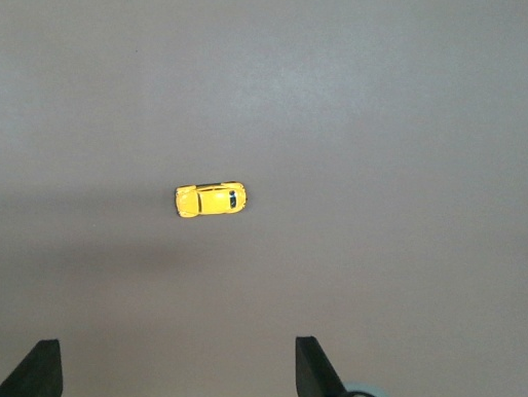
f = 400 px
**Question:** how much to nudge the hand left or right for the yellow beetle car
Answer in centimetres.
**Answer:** right: 3.9

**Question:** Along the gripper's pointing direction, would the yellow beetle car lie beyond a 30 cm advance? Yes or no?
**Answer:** yes

